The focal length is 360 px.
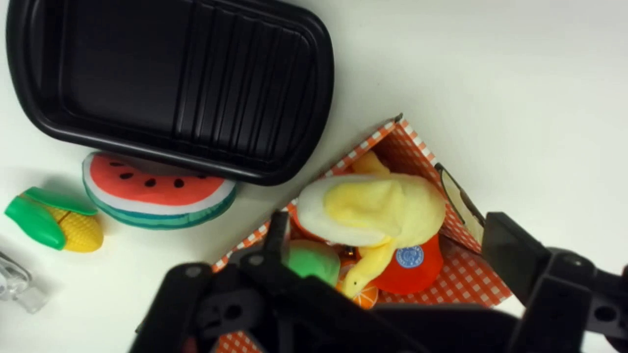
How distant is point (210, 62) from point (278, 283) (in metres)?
0.27

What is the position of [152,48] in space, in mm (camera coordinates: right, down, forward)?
(-141, -112, 312)

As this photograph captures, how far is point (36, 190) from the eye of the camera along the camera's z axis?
320 millimetres

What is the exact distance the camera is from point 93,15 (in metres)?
0.30

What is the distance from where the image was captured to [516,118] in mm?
356

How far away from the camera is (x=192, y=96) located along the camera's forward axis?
325mm

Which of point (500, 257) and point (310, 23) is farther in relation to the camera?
point (310, 23)

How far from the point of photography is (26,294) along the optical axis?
1.156ft

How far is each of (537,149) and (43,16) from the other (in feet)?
1.51

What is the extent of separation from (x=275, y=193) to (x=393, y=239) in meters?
0.15

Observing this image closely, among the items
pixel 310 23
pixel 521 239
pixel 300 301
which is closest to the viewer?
pixel 300 301

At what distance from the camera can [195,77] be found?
12.59 inches

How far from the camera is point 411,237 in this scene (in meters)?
0.25

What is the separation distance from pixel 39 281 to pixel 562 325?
1.476ft

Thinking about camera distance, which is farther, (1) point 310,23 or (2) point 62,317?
(2) point 62,317

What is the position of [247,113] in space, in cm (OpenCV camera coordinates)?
(-6.3, -5.9, 33.2)

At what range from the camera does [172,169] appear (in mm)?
332

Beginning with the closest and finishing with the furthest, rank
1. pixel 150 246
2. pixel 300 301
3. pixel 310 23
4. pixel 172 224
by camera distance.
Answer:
pixel 300 301 < pixel 310 23 < pixel 172 224 < pixel 150 246

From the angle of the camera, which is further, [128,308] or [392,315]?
[128,308]

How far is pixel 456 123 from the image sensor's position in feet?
1.16

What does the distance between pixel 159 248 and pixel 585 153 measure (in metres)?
0.45

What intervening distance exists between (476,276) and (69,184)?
38.5 cm

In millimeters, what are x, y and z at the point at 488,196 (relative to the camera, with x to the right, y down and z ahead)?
(182, 20, 378)
